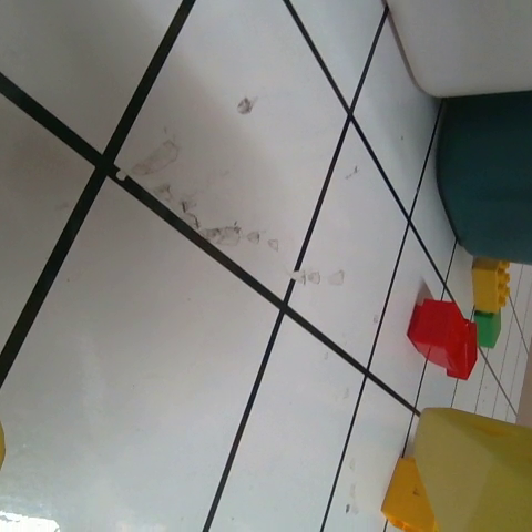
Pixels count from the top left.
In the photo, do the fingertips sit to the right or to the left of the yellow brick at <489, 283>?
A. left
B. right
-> A
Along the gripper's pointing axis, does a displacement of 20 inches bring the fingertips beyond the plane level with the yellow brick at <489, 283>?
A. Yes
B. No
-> A
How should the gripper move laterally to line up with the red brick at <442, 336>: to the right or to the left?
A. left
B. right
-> B
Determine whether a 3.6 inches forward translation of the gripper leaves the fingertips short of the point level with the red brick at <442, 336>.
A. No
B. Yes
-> B
